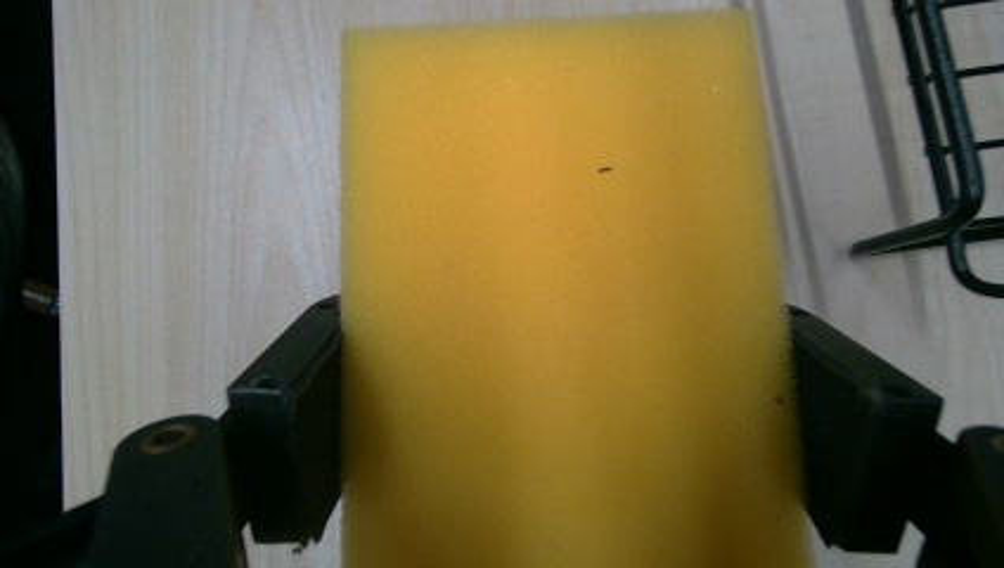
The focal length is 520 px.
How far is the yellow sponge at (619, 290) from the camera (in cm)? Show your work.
Real size ≈ 5.9 cm
Edge pixels: (342, 293), (780, 289)
Size in the image = √((780 - 342)² + (293 - 289)²) = 438 px
Depth = focal length × real size / size in the image = 520 × 5.9 / 438 = 7.0 cm
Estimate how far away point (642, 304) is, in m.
0.067
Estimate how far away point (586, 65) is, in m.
0.071
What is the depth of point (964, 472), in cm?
5.2
